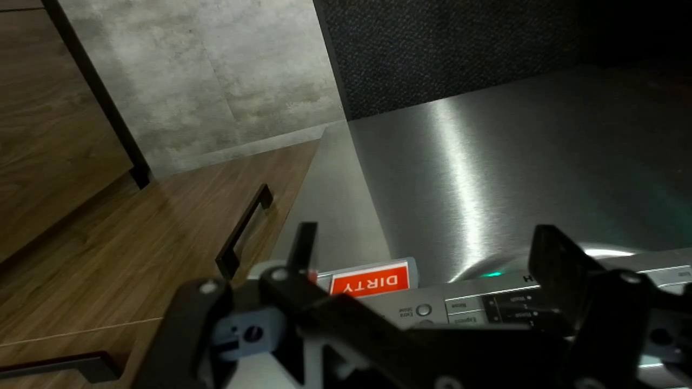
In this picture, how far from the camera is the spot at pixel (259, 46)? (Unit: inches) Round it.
The spot at pixel (259, 46) sits about 37 in away.
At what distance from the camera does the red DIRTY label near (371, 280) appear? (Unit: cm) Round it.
About 39 cm from the camera.
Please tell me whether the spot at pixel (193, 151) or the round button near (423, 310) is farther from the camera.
That would be the spot at pixel (193, 151).
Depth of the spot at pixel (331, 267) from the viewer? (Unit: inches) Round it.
Depth: 17 in.
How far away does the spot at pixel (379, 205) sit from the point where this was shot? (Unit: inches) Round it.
21 in, roughly.
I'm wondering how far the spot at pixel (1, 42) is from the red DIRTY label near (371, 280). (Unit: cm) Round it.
roughly 88 cm
